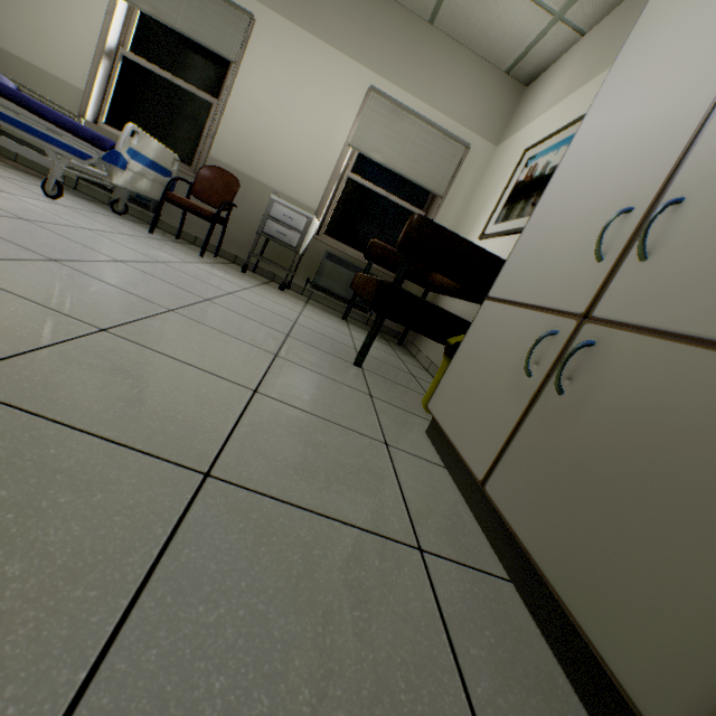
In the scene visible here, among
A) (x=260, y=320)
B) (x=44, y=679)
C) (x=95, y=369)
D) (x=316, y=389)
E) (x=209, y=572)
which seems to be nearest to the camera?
(x=44, y=679)

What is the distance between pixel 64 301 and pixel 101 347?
34 cm

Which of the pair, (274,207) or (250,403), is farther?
(274,207)

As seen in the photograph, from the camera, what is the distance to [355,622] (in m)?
0.57

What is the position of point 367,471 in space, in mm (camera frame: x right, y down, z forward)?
(28, 332, 1046)

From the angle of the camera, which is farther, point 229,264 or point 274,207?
point 229,264

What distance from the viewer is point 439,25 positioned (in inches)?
153

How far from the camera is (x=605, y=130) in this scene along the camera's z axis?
1181 millimetres

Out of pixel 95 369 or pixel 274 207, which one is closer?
pixel 95 369

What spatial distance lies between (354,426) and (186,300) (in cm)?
118

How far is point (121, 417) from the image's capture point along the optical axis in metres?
0.77

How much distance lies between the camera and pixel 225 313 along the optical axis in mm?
1979

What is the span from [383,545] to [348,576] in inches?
5.6

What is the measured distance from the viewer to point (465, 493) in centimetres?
115

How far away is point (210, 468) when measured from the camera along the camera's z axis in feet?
2.47

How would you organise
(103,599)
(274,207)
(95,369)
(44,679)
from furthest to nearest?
1. (274,207)
2. (95,369)
3. (103,599)
4. (44,679)

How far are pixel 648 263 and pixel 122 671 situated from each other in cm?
114

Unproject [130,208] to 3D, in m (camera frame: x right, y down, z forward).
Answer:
(-2.64, -1.73, 4.15)

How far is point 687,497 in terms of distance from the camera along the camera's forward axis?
554mm

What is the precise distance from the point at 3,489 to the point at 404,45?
5.15 meters

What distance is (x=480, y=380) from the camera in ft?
4.13

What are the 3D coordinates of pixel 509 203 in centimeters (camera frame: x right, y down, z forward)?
(136, -139, 321)

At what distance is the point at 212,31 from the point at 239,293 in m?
3.20
